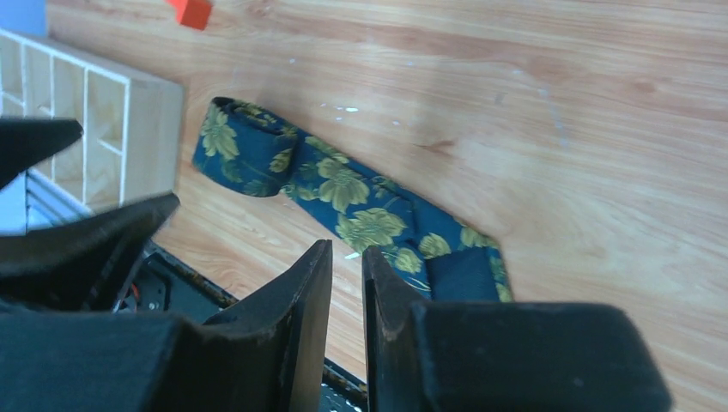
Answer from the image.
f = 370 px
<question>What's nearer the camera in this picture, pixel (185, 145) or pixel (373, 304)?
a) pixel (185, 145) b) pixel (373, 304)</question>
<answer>b</answer>
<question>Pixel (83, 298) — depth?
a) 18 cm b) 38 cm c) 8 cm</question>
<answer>a</answer>
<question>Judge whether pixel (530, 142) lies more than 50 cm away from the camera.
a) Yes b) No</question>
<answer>b</answer>
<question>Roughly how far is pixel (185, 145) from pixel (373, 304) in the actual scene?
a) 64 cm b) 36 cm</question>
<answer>b</answer>
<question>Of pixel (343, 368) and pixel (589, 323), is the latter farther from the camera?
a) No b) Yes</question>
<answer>a</answer>
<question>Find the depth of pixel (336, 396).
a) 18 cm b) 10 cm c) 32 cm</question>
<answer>c</answer>
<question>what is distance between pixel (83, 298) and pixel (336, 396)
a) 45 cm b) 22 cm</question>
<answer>b</answer>
